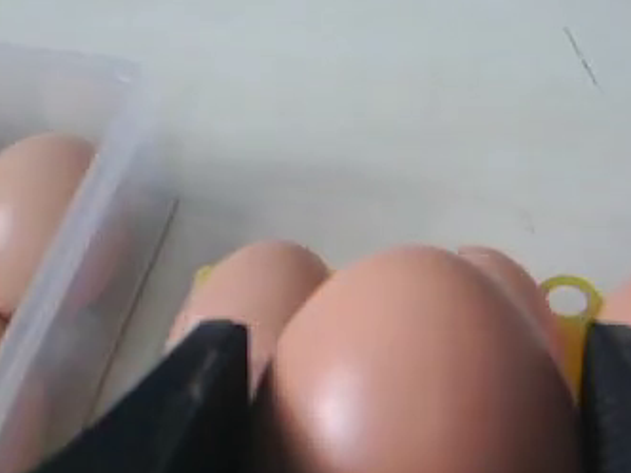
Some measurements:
Distance of the spot at pixel <267, 69> from the lens? (Unit: millimetres) Roughly is fine. 328
Between the spot at pixel <443, 373> and the spot at pixel <52, 451>, how far is it? (Unit: millimetres) Roughly is fine. 175
Quick sanity check: the spot at pixel <426, 306> more than 60 mm out from the camera? yes
Any idea how far the spot at pixel <432, 139> is from the spot at pixel <267, 69>? (Unit: millimetres) Roughly is fine. 66
